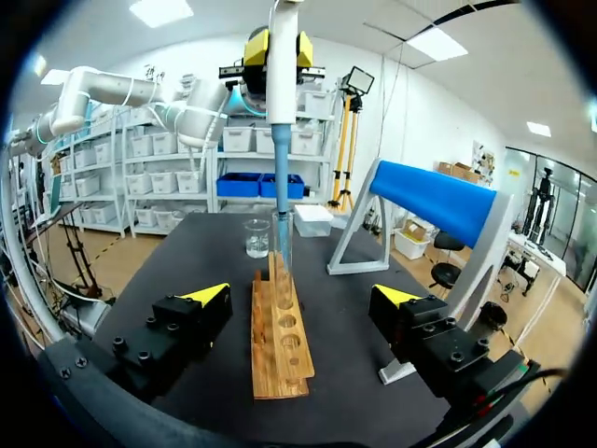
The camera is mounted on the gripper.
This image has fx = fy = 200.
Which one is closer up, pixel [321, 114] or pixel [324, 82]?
pixel [321, 114]
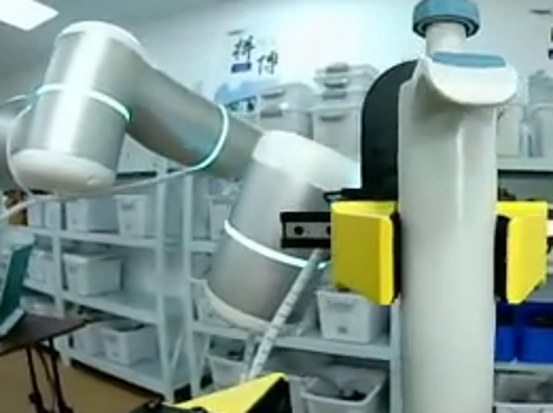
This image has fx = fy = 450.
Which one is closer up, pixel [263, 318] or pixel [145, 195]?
pixel [263, 318]
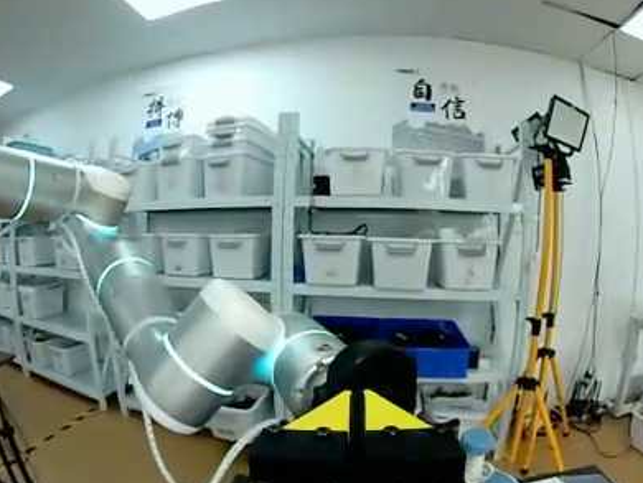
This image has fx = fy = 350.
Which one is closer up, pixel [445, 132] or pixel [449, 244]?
pixel [449, 244]
